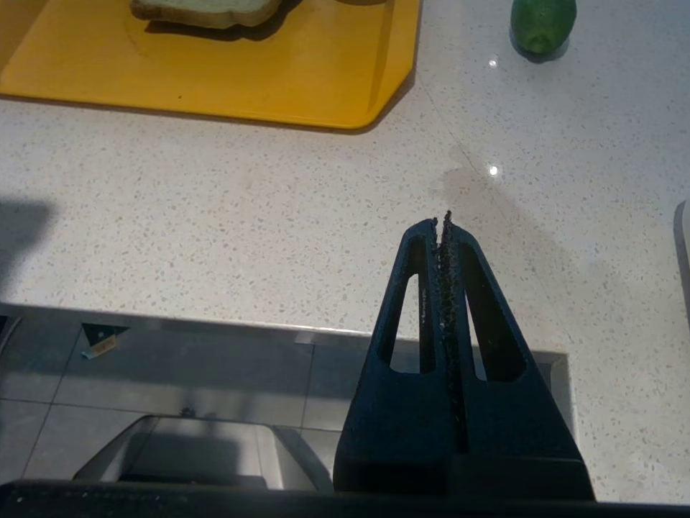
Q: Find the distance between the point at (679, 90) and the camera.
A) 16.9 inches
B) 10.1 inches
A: A) 16.9 inches
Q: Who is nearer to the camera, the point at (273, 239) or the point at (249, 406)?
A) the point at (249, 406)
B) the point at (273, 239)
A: B) the point at (273, 239)
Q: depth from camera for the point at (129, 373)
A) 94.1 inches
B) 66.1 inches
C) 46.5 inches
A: C) 46.5 inches
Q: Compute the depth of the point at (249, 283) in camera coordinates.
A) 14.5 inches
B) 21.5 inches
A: A) 14.5 inches
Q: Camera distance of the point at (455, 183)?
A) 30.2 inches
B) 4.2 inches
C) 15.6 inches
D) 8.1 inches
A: C) 15.6 inches
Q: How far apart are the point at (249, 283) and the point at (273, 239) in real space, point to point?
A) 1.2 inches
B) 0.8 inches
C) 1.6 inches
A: C) 1.6 inches
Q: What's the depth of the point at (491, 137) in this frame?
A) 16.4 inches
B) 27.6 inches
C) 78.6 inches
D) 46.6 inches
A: A) 16.4 inches
